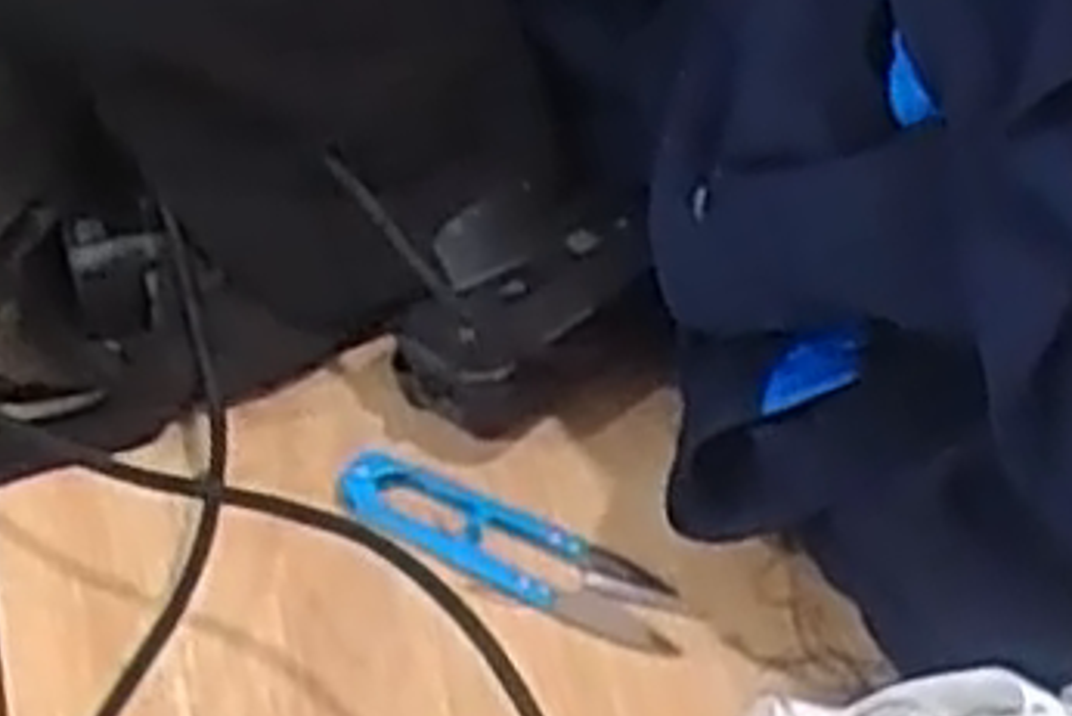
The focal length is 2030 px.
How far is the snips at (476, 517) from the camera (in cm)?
64.2
